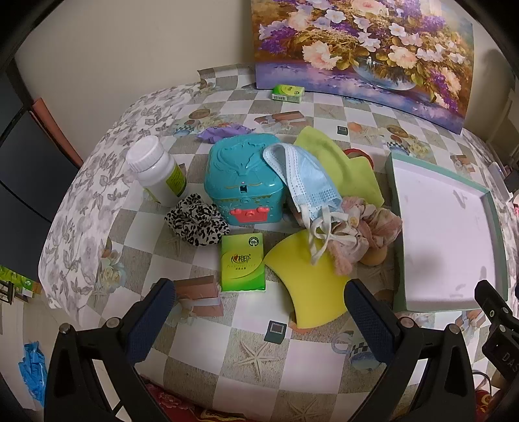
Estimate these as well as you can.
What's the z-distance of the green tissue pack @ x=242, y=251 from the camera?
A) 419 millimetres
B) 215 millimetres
B) 215 millimetres

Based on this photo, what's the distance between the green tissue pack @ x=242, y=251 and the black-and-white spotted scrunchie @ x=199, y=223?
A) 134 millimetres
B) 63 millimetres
B) 63 millimetres

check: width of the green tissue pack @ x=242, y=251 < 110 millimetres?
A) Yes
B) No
A) Yes

